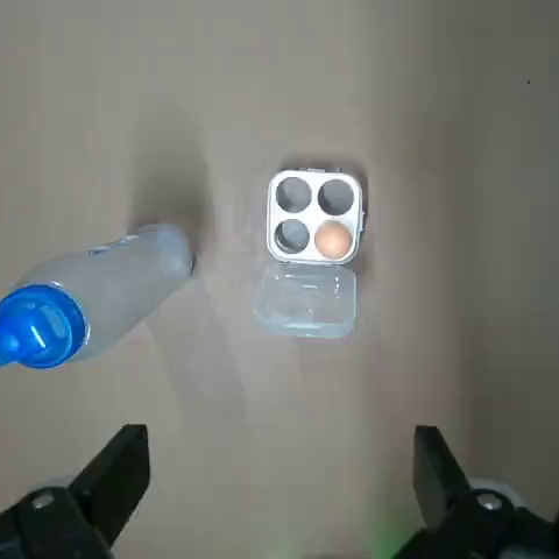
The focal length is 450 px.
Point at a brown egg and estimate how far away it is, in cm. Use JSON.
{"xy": [333, 239], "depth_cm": 49.6}
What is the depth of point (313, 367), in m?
0.587
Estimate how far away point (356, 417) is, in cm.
60.0
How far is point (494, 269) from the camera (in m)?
0.539
